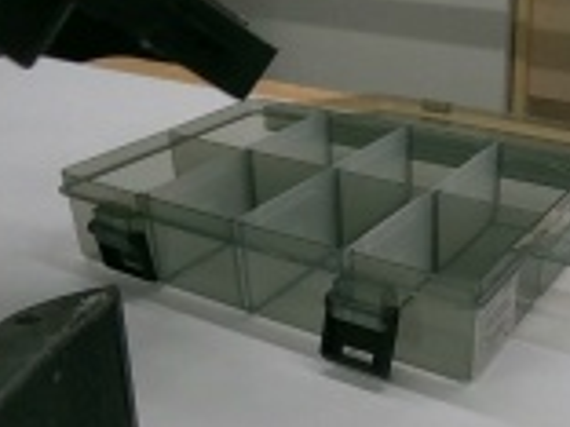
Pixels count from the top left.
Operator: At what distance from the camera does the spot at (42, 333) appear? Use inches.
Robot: About 3.1 inches
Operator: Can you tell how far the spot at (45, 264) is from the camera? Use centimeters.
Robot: About 37.2 centimeters
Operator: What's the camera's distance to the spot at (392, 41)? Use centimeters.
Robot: About 158.3 centimeters
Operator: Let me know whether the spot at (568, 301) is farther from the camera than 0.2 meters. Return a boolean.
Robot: True
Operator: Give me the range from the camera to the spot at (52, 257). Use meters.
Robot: About 0.376 meters
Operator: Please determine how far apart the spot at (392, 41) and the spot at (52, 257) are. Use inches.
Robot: About 51.1 inches
